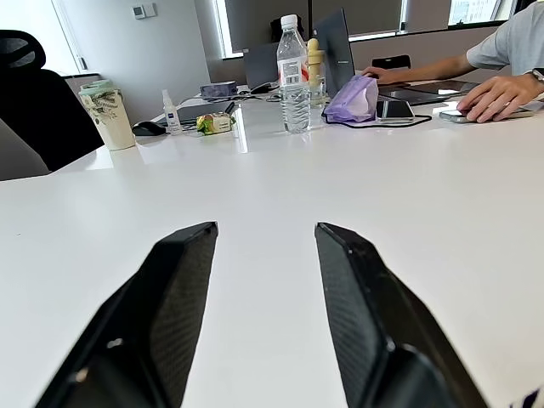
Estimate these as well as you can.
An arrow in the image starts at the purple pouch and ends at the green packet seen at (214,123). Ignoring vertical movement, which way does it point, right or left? left
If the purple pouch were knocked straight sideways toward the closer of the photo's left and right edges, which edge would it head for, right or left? right
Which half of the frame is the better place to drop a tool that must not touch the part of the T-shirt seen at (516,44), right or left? left
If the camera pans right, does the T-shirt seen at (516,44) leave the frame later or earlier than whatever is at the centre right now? later
